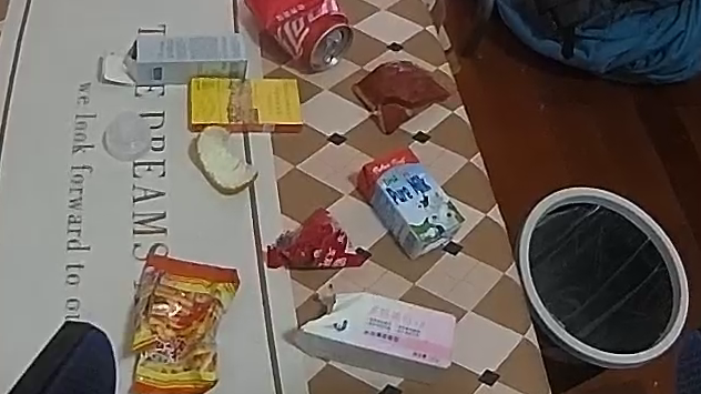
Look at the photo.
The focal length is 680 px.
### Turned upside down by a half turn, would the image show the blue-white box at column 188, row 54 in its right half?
yes

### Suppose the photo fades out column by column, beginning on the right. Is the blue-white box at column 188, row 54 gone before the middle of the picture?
no

